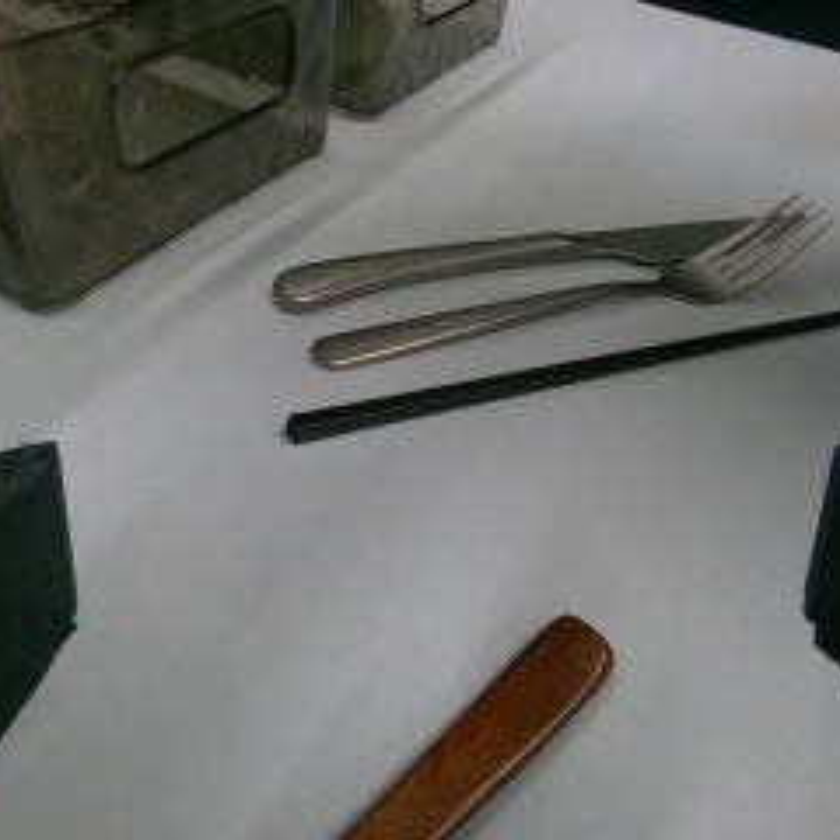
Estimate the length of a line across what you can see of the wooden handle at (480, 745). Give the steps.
Actual span ~ 1.4 cm
Endpoints: (456, 722), (513, 778)
Span in pixels = sqrt((513 - 456)**2 + (778 - 722)**2) = 80 px
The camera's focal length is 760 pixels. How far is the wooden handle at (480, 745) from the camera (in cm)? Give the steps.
Distance = focal length * actual span / span in pixels = 760 * 1.4 / 80 = 13.3 cm
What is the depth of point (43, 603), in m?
0.079
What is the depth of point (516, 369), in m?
0.230
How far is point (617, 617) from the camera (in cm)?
17.3
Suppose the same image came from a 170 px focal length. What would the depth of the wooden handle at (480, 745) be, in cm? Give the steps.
Distance = focal length * actual span / span in pixels = 170 * 1.4 / 80 = 3.0 cm
